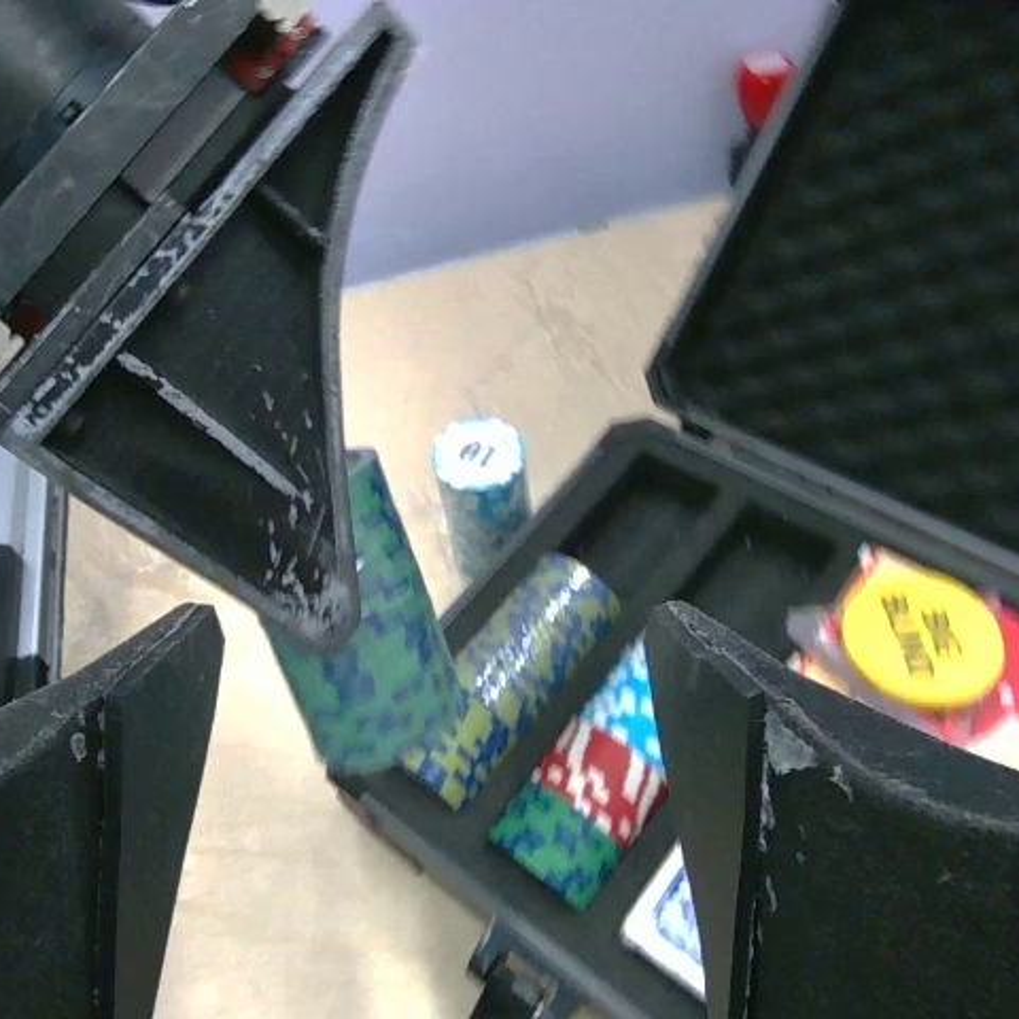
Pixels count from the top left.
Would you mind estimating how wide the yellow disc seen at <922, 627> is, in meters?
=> ~0.05m
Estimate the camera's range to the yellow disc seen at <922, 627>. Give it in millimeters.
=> ~309mm
